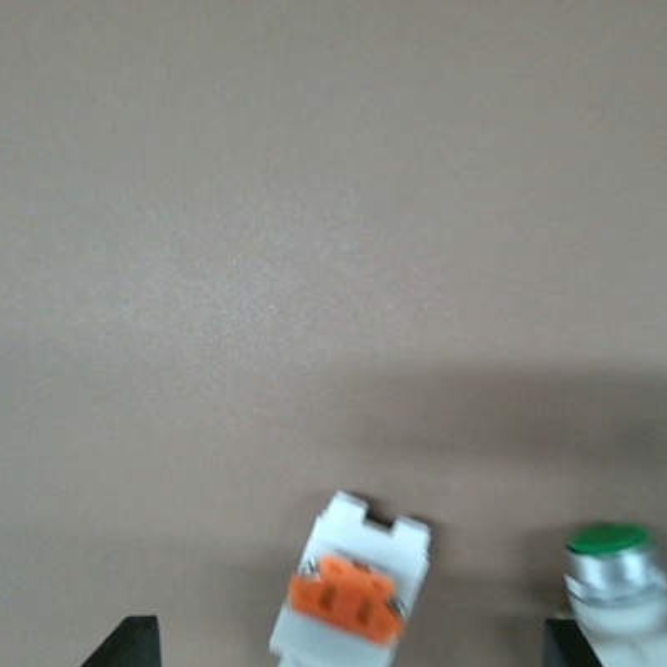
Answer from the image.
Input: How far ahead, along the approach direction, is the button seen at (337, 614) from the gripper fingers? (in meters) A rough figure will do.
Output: The button seen at (337, 614) is 0.04 m ahead.
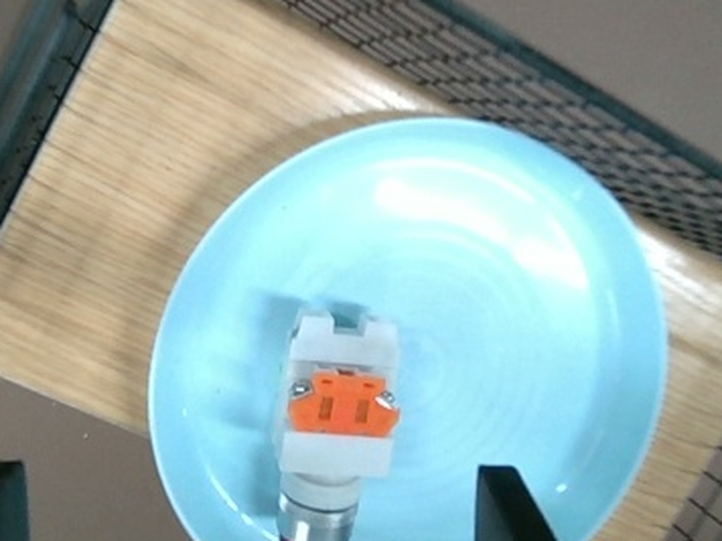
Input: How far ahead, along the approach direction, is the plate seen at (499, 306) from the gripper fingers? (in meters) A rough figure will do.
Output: The plate seen at (499, 306) is 0.12 m ahead.
